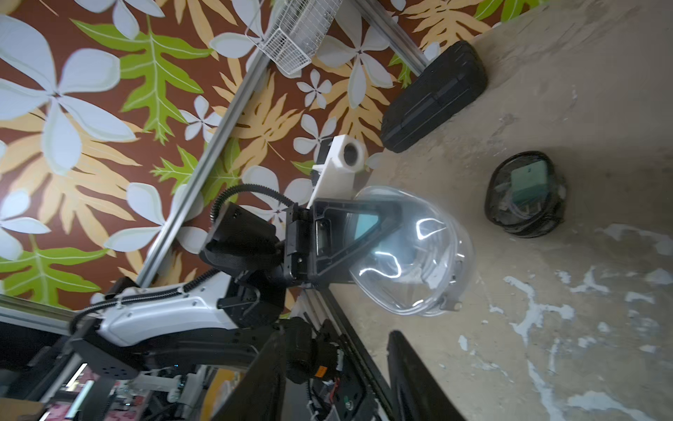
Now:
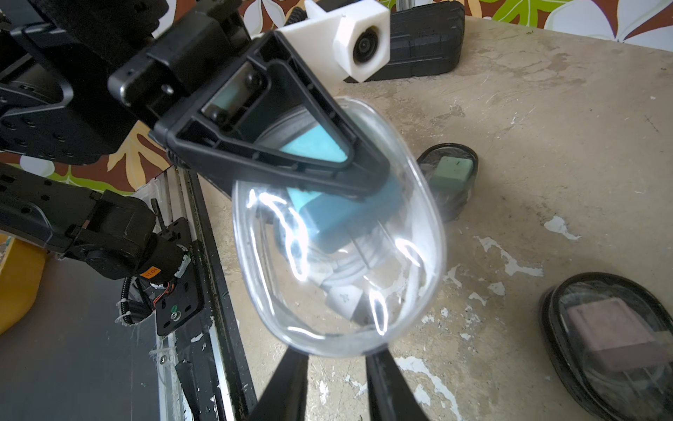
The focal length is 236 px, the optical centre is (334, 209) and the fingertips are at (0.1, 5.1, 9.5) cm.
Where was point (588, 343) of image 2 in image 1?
out of view
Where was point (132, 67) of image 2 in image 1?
[287, 263]
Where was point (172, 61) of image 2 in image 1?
[295, 248]
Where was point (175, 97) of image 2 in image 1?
[304, 260]
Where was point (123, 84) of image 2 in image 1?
[289, 271]
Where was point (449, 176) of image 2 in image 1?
[527, 186]
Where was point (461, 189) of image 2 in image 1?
[546, 192]
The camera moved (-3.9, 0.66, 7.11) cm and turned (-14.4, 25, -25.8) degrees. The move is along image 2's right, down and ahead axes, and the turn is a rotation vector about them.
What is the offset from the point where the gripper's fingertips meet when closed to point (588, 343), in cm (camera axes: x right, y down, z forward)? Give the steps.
Match in image 1: out of view, so can't triangulate
Depth ≈ 18.7 cm
Right of the camera ≈ 20.2 cm
Down from the camera ≈ 9.9 cm
From the fingertips = (right, down, depth) - fingertips = (20.2, 9.9, 18.7) - (0.1, 5.1, 9.5) = (20.1, 4.8, 9.2) cm
Would the fingertips close on that exact spot? no
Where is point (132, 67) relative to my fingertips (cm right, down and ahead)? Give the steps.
Match in image 1: (287, 263)
Lens distortion: small, but non-square pixels can throw off triangulation
Depth ≈ 8.9 cm
Right of the camera ≈ -7.6 cm
Down from the camera ≈ -5.0 cm
From the fingertips = (right, down, depth) - fingertips = (-7.6, -5.0, 8.9) - (0.1, 5.1, 9.5) = (-7.7, -10.1, -0.6) cm
Would the fingertips close on that exact spot? no
